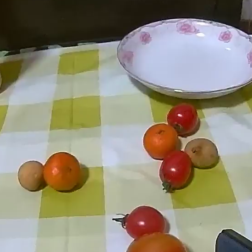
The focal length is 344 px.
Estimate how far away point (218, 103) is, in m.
0.38
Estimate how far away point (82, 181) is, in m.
0.31
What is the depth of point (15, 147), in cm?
35.2
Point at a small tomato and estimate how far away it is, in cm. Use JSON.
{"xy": [144, 220], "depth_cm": 25.2}
